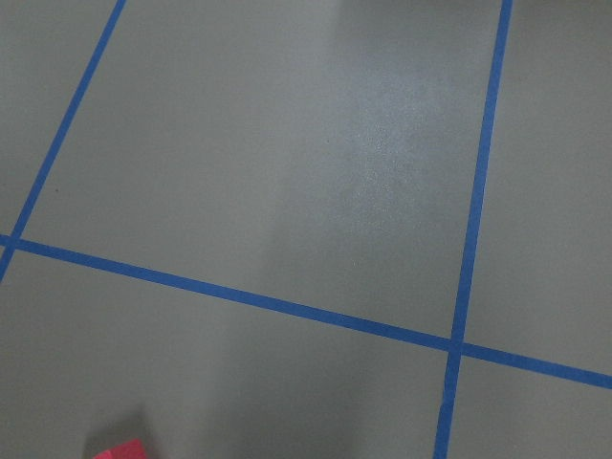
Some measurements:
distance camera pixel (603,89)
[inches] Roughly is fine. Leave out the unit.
16
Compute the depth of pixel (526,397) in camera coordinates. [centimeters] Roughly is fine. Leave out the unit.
34
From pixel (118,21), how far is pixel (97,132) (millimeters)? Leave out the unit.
133
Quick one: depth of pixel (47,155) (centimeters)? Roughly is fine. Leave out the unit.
43
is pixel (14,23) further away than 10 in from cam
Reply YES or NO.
YES
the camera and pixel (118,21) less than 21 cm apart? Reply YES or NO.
NO
